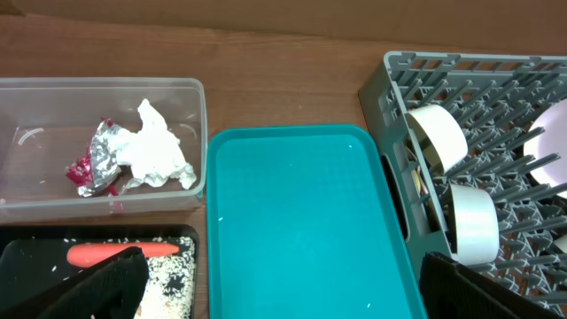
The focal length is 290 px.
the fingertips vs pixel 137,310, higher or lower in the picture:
higher
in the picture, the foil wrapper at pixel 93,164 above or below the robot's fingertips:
above
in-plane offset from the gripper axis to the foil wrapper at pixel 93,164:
left: 27.9 cm / down: 11.6 cm
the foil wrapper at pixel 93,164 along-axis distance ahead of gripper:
30.0 cm
